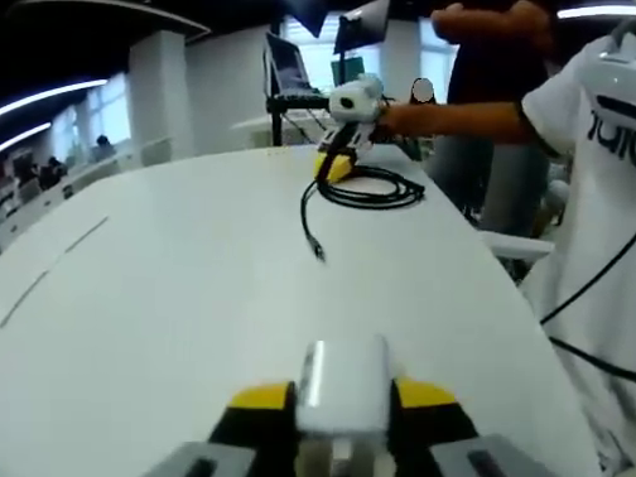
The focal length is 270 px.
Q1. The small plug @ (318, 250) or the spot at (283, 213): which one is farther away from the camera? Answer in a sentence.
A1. As for the small plug @ (318, 250) and the spot at (283, 213), the farther away is the spot at (283, 213).

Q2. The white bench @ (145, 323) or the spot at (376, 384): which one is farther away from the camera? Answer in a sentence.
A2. As for the white bench @ (145, 323) and the spot at (376, 384), the farther away is the white bench @ (145, 323).

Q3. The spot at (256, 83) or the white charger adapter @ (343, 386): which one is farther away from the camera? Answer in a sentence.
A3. As for the spot at (256, 83) and the white charger adapter @ (343, 386), the farther away is the spot at (256, 83).

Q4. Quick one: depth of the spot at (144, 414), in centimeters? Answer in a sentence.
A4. The depth of the spot at (144, 414) is 10.0 cm.

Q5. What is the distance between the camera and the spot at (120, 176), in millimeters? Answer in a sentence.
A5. In camera coordinates, the spot at (120, 176) has a depth of 802 mm.

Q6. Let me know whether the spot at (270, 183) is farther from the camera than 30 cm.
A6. Yes.

